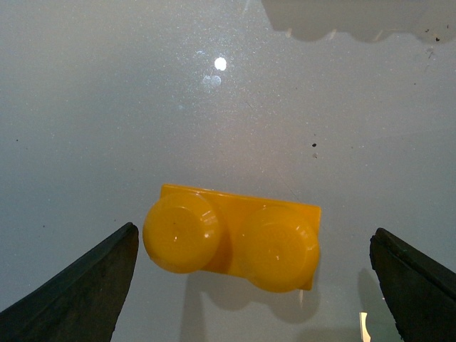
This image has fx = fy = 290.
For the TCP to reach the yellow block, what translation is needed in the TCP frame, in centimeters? 0.7 centimeters to the left, then 0.0 centimeters down, then 0.2 centimeters back.
